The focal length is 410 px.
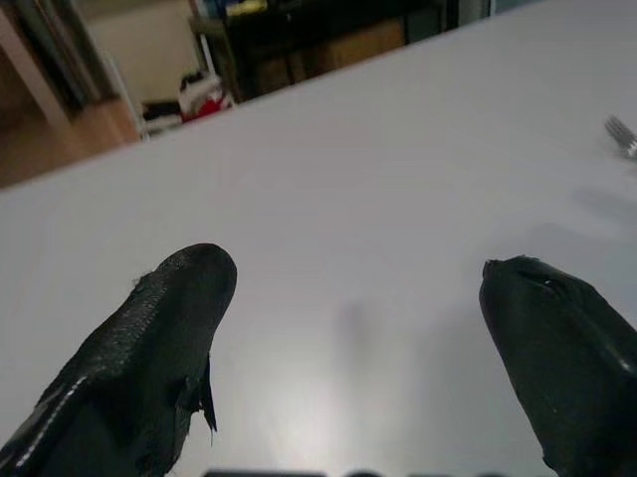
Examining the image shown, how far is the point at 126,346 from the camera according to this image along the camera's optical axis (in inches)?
2.44

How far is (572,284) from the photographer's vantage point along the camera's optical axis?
2.97 inches

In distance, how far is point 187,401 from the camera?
75mm

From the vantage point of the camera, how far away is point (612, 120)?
0.35 meters

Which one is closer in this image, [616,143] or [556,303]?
[556,303]

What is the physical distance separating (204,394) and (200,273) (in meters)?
0.03

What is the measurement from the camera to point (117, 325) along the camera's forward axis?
65 millimetres

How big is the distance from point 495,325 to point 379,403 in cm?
11.2

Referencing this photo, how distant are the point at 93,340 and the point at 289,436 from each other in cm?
14.9

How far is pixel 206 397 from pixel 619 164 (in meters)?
0.35

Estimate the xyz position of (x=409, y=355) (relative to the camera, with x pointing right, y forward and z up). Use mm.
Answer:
(45, 207, -59)

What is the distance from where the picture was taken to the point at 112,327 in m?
0.06

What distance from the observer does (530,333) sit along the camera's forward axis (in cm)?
8.0

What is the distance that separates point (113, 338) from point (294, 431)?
0.15m

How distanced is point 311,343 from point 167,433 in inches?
6.41

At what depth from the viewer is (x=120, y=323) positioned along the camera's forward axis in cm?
6.5

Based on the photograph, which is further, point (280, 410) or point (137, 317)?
point (280, 410)

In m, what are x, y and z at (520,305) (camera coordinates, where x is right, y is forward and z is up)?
(0.042, 0.084, -0.014)

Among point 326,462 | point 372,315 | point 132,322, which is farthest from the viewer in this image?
point 372,315

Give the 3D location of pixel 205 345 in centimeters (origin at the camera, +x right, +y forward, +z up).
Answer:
(-2.4, 8.4, -2.2)

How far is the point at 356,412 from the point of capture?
7.53 inches

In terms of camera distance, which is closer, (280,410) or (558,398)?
(558,398)

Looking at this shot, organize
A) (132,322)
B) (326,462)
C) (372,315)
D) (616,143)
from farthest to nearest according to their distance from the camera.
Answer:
(616,143) → (372,315) → (326,462) → (132,322)
